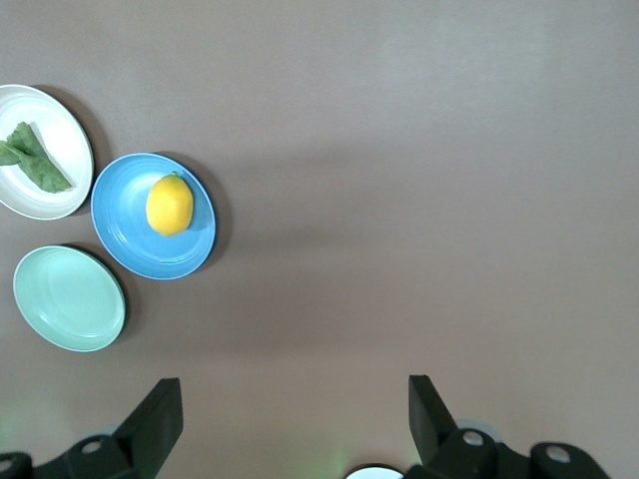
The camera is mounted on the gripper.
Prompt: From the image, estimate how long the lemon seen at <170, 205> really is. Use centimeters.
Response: I'd put the lemon seen at <170, 205> at 8.7 cm.

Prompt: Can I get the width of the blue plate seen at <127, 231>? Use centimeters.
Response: roughly 20.4 cm

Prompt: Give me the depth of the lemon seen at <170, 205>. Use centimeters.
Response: Looks like 53.6 cm.

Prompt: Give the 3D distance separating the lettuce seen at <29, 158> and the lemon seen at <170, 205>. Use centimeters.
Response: About 25.0 cm.

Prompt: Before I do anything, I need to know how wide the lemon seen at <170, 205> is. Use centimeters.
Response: My estimate is 6.1 cm.

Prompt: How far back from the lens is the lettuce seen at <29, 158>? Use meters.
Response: 0.582 m, roughly.

